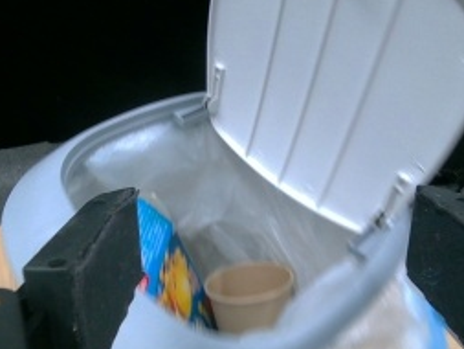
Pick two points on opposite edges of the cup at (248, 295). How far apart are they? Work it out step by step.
Actual span ≈ 7.1 cm
Edge pixels: (212, 304), (293, 286)
Span in the image = √((293 − 212)² + (304 − 286)²) = 83 px
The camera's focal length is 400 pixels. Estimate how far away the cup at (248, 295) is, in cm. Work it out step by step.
Depth = focal length × actual span / span in the image = 400 × 7.1 / 83 = 34.2 cm
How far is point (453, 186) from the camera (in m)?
1.704
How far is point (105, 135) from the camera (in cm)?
26.0
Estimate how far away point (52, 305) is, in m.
0.066
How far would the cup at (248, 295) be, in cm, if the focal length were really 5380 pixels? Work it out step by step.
Depth = focal length × actual span / span in the image = 5380 × 7.1 / 83 = 460.2 cm
